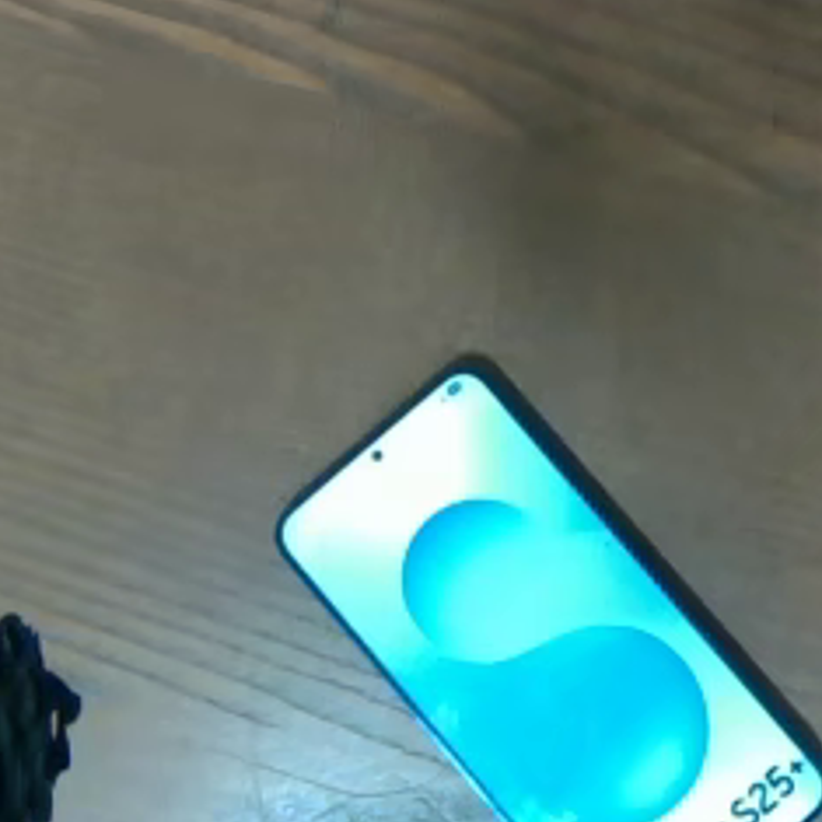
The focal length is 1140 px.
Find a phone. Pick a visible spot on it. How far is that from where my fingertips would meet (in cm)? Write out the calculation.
Where the fingertips would meet: pixel (546, 721), depth ≈ 9.5 cm
Phone: pixel (568, 669), depth ≈ 31.0 cm
Ahead = object depth − fingertip depth = 31.0 − 9.5 = 21.5 cm
Right of the fingertips ≈ 0.4 cm
Down from the fingertips ≈ 6.2 cm
Total distance = √(ahead² + right² + down²) = √(21.5² + 0.4² + 6.2²) = 22.4 cm
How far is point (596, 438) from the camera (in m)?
0.33
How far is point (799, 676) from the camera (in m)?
0.32
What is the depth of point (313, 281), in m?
0.33
